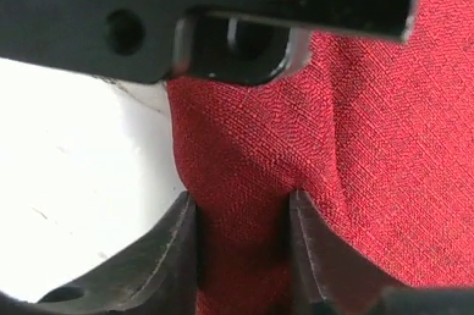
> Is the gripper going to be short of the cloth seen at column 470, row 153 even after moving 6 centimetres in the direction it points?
no
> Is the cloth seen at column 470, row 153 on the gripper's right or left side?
right
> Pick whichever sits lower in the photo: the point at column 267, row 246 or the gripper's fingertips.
the point at column 267, row 246
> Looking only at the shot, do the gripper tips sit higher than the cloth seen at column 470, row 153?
no
